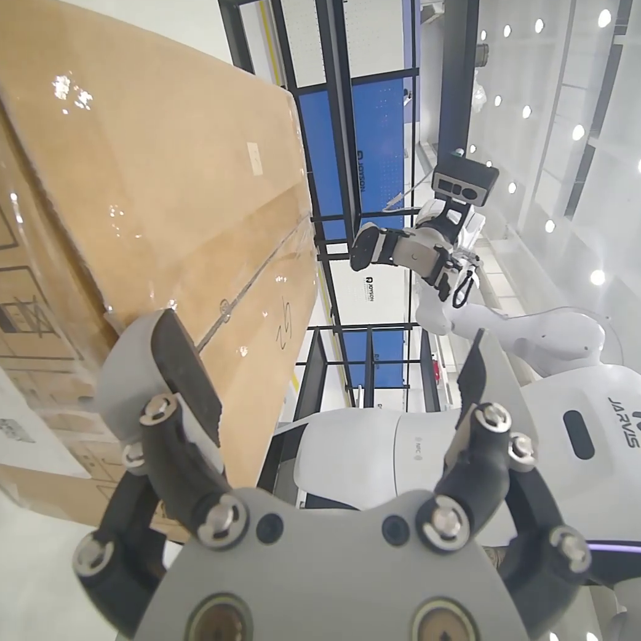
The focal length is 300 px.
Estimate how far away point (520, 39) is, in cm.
433.7
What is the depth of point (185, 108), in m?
0.127
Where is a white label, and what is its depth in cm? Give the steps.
Pixel: (254, 157)
Edge pixels: (252, 143), (258, 175)
Size in the image = √((258 − 252)² + (175 − 143)²) = 33 px
Physical size ≈ 2.1 cm
Depth = focal length × physical size / size in the image = 300 × 2.1 / 33 = 19.1 cm
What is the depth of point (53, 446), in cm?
12.9
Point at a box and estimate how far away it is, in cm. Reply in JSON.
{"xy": [131, 175], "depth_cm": 9.8}
